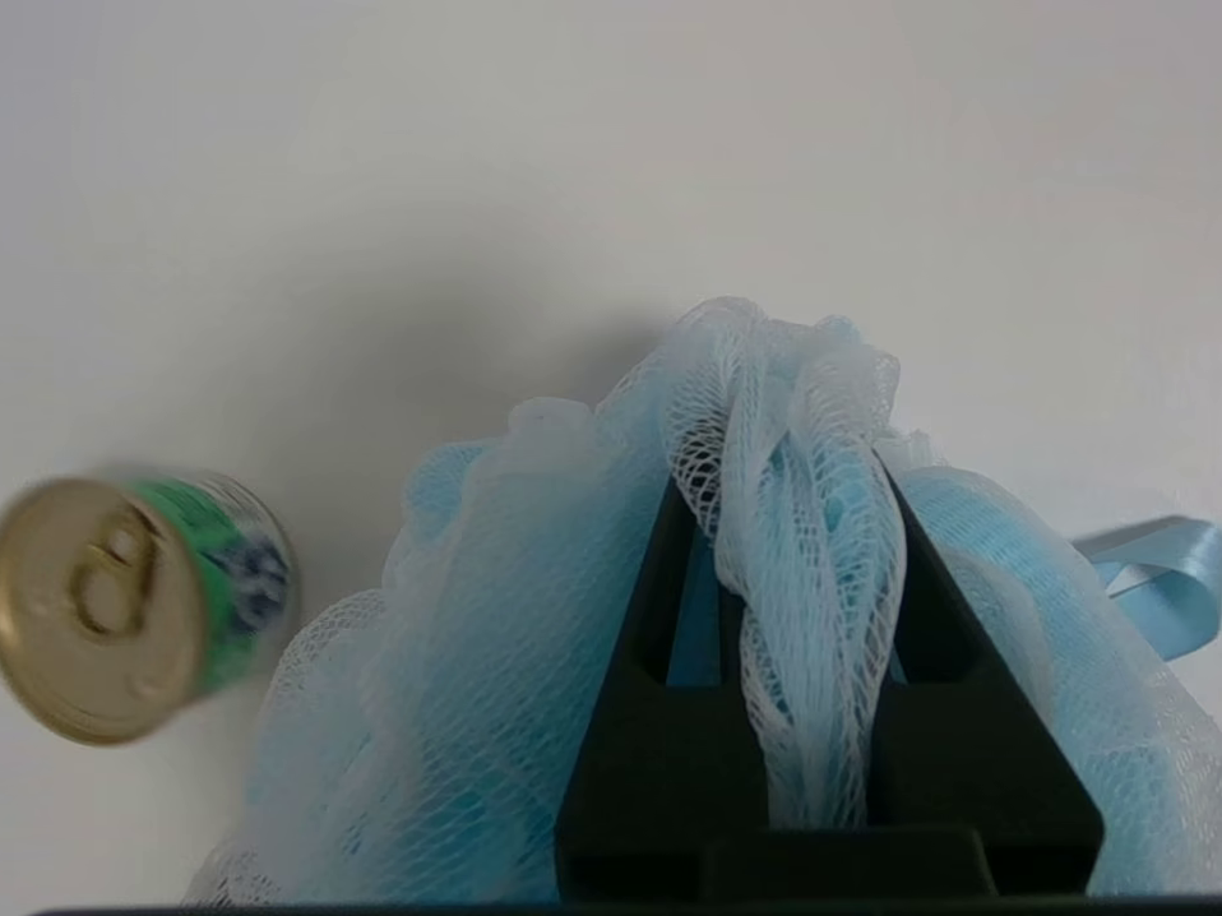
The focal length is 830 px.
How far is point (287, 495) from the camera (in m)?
0.229
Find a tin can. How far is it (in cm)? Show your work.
Location: (134, 605)
Endpoints: (63, 477), (201, 698)
Apparent size = √((201 - 63)² + (698 - 477)²) = 261 px
Actual size ≈ 6.4 cm
Depth = focal length · actual size / apparent size = 830 · 6.4 / 261 = 20.4 cm
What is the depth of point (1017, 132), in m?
0.174
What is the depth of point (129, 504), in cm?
19.8
